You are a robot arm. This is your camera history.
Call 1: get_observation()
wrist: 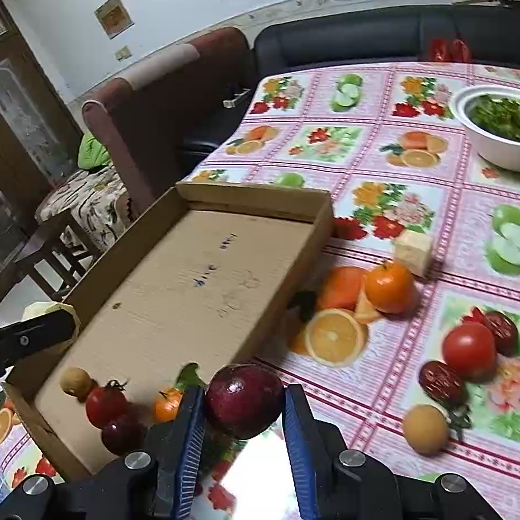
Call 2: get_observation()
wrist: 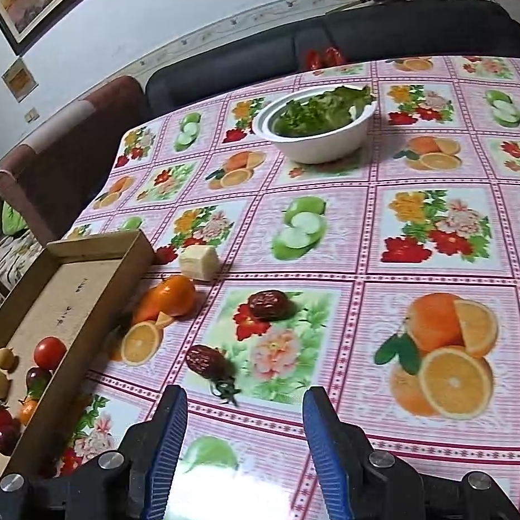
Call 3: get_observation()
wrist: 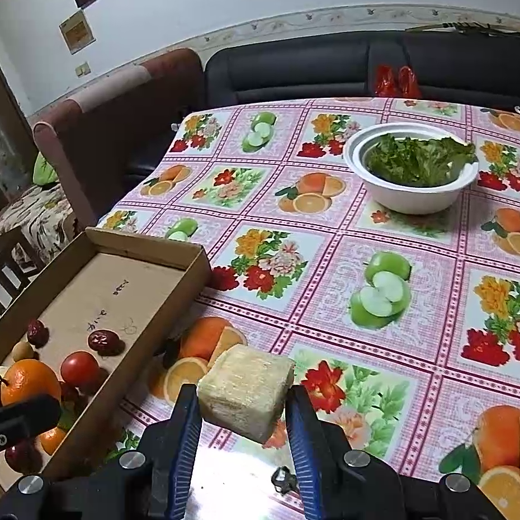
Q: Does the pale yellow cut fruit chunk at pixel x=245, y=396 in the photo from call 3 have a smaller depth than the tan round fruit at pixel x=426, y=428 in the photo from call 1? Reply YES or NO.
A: YES.
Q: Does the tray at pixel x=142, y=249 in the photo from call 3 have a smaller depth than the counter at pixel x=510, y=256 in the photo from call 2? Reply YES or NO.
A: NO.
